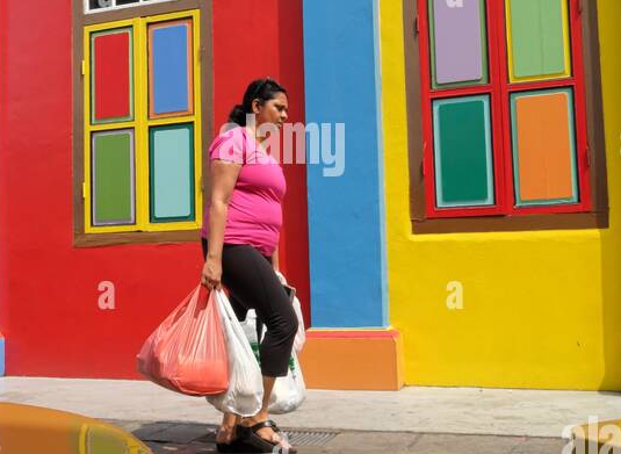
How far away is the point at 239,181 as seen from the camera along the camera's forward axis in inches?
147

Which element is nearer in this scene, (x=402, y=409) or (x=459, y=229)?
(x=402, y=409)

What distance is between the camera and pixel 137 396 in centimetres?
565

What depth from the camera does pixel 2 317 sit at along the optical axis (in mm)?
7004

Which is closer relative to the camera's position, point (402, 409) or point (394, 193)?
point (402, 409)

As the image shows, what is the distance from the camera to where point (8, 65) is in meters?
7.11

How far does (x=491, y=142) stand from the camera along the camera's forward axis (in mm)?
5724

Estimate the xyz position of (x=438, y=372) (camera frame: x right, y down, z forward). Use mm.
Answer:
(895, 1020, 5725)

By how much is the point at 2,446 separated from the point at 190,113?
16.5ft

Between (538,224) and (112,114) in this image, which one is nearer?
(538,224)

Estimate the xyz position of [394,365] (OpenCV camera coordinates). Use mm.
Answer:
(574, 957, 5625)

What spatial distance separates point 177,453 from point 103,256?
10.4 feet

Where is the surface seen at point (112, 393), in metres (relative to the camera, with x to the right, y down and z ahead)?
(-1.45, 1.21, 5.83)

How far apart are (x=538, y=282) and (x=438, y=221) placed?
811 millimetres

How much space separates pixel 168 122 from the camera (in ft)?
21.3

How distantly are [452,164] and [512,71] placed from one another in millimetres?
780

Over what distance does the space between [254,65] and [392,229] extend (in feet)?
5.56

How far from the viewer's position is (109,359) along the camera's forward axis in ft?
21.5

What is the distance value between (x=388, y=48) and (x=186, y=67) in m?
1.67

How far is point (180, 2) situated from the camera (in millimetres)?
6513

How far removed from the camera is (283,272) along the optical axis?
6.11 meters
